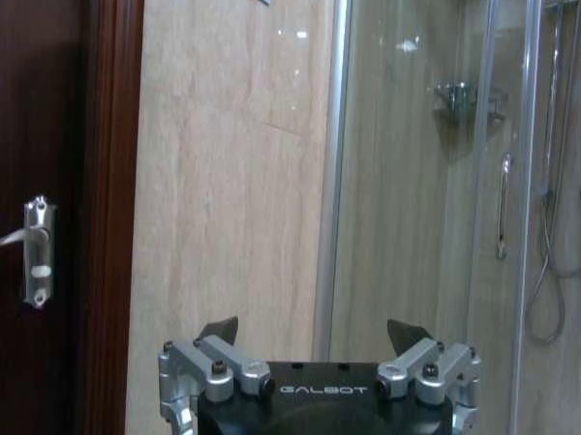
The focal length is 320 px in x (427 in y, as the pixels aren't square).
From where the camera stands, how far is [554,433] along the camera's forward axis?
111.5 centimetres

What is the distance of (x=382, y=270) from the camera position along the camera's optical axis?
0.751 meters

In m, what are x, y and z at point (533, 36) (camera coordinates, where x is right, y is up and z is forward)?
(0.445, 0.250, 0.575)

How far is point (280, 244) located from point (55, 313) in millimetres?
452

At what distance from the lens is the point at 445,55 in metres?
0.681

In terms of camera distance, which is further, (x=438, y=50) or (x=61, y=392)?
(x=438, y=50)

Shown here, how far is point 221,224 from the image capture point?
673 mm

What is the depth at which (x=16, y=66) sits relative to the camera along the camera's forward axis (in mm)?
525

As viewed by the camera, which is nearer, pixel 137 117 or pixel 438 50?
pixel 137 117

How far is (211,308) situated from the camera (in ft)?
2.185

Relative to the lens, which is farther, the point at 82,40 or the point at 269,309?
the point at 269,309

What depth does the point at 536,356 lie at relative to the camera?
3.810 ft

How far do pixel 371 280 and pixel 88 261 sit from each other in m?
0.583

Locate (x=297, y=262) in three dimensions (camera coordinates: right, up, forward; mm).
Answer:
(18, -88, 821)

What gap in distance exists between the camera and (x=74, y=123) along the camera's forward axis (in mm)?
567

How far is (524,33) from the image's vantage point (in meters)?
0.582

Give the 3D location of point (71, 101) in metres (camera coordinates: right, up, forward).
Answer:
(-0.387, 0.153, 0.568)

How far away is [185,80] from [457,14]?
0.571 meters

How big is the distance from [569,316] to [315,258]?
97.2 centimetres

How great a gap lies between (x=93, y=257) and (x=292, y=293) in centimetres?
45.4

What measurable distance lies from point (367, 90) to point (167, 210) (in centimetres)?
54.6
